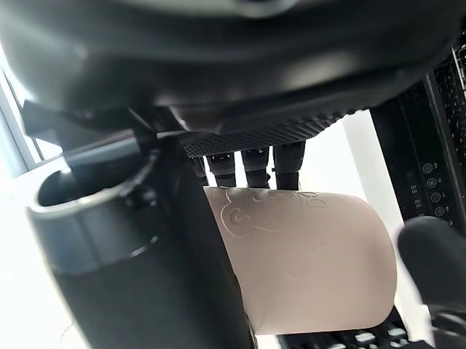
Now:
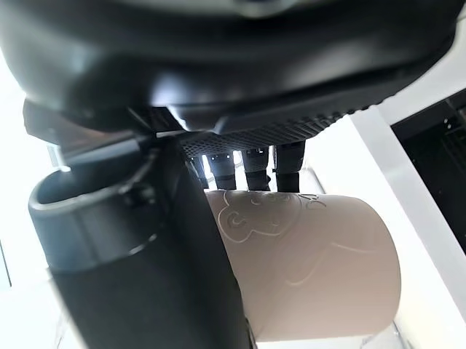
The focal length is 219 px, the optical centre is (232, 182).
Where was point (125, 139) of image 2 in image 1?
moved
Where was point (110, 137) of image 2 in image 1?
moved
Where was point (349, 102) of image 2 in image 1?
on the gripper
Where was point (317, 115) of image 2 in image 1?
on the gripper
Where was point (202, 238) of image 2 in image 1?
on the gripper
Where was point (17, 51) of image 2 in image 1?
on the gripper
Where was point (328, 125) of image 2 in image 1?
on the gripper
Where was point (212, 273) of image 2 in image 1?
on the gripper
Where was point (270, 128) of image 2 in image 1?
on the gripper
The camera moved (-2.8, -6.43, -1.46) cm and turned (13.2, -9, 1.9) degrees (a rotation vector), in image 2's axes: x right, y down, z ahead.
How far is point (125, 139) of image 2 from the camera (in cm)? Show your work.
In image 1: it moved, so can't triangulate
Depth ≈ 5.1 cm
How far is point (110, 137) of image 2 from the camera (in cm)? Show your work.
In image 1: it moved, so can't triangulate
Depth ≈ 5.1 cm
